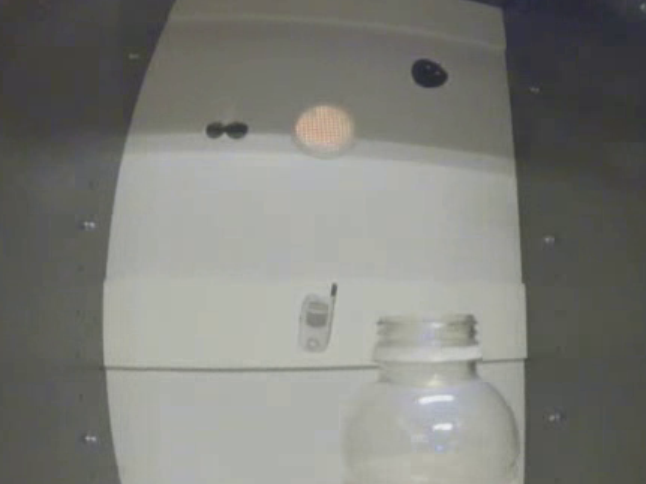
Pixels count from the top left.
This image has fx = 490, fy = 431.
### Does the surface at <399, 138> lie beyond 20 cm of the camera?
Yes.

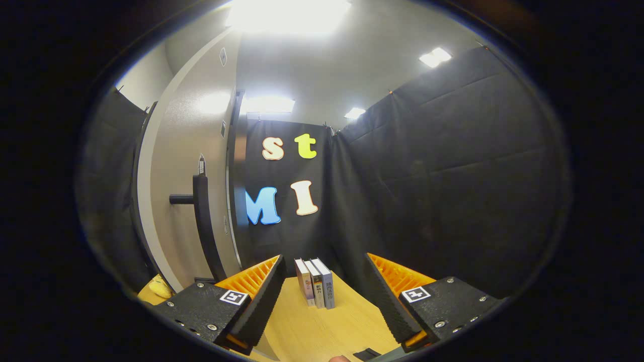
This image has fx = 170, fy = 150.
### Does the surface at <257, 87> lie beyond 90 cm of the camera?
Yes.

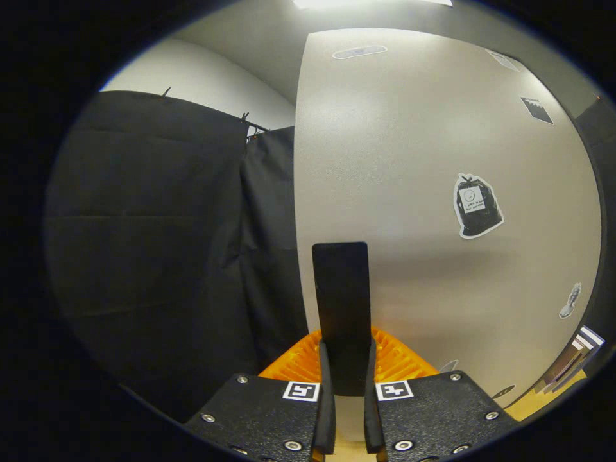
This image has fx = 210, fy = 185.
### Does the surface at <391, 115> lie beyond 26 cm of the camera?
No.

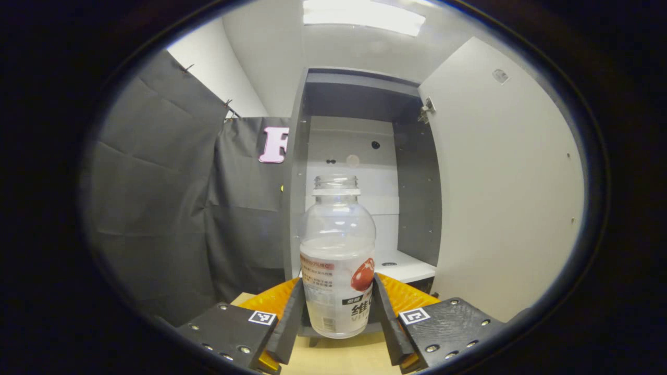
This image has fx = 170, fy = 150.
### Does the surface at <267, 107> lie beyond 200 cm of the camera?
Yes.

